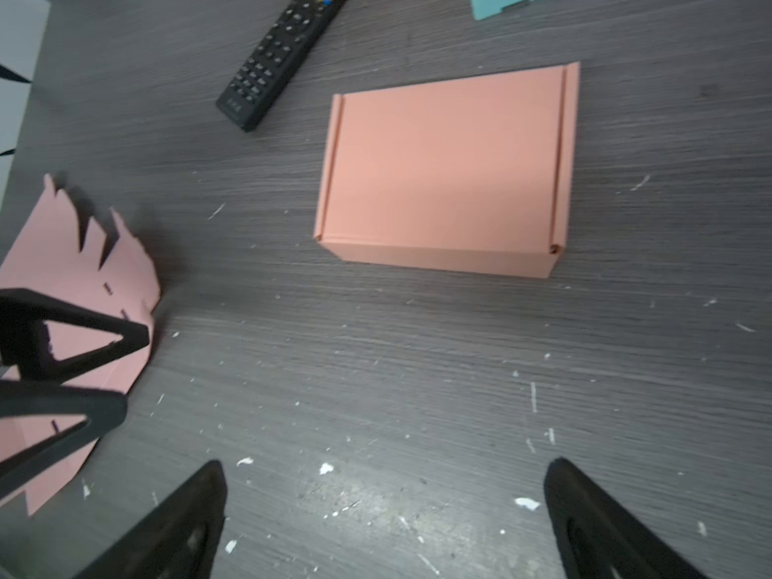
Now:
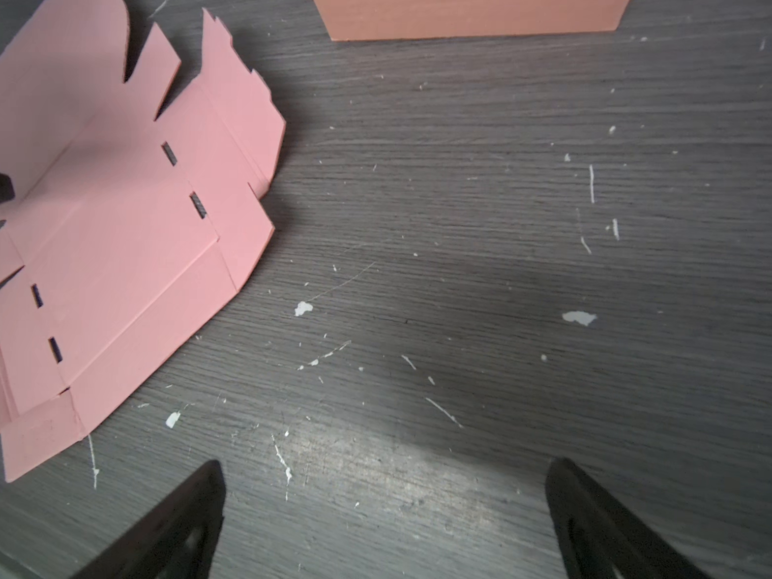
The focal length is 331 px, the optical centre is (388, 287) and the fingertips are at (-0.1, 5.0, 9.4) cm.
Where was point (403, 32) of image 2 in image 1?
[394, 262]
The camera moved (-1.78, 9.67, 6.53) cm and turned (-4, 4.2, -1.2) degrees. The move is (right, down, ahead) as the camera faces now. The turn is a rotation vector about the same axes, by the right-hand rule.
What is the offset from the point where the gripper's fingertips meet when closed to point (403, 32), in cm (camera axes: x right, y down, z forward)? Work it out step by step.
Match in image 1: (394, 262)
Lens distortion: small
Corrected for the turn = (394, 262) rotated by (4, -4.2, 1.2) degrees = (370, 238)
Parallax in y = 238 - 32 = 206 px
Pixels from centre = 238 - 287 = -49 px
Depth = (focal length * move down - pixels from centre * move ahead) / parallax = (331 * 9.67 - (-49) * 6.53) / 206 = (3200.77 - (-319.97)) / 206 = 3520.74 / 206 = 17.1 cm
Right of the camera: about 0.8 cm
Down from the camera: about -12.4 cm
Offset = (right, down, depth) - fingertips = (0.8, -12.4, 17.1) - (-0.1, 5.0, 9.4) = (0.9, -17.4, 7.7) cm
Between the fingers? no
